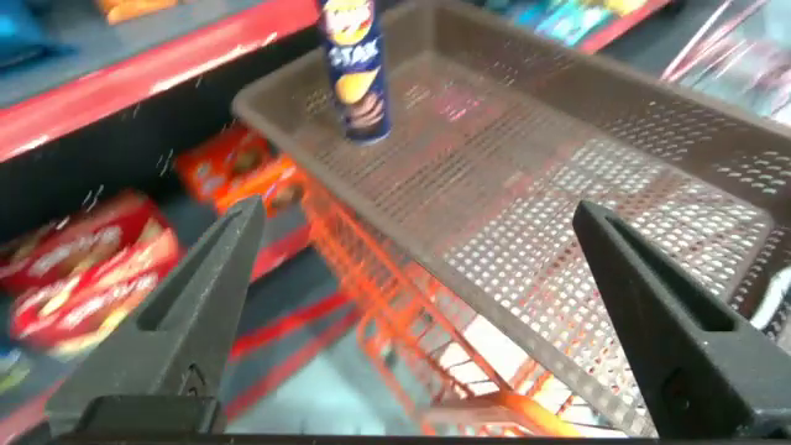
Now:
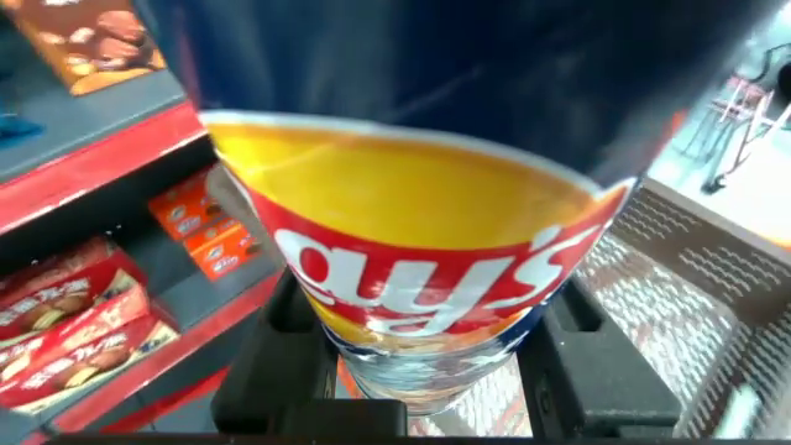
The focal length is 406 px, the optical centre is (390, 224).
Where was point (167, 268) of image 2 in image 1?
[193, 224]
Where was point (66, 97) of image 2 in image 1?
[102, 24]
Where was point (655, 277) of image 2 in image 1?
[696, 195]
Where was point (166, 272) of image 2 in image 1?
[192, 227]
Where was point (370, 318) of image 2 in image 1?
out of view
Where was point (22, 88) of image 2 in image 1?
[61, 16]
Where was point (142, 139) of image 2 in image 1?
[173, 60]
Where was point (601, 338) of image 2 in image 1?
on the gripper
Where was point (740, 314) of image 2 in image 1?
[789, 225]
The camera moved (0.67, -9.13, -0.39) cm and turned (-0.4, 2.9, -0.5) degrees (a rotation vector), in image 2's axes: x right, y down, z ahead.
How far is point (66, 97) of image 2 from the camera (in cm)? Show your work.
Same point in image 1: (102, 24)
Lens distortion: small
Without the rotation = (102, 24) rotated by (0.4, -2.9, 0.5) degrees = (71, 10)
Parallax in y = 10 - 97 = -87 px
Pixels from centre = 10 - 224 = -214 px
Depth = (focal length * move down - pixels from centre * move ahead) / parallax = (406 * (-9.13) - (-214) * (-0.39)) / (-87) = (-3706.78 - 83.46) / (-87) = -3790.24 / (-87) = 43.6 cm
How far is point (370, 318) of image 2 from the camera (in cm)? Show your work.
Same point in image 1: out of view, so can't triangulate
Depth by eye ≈ 6.5 cm
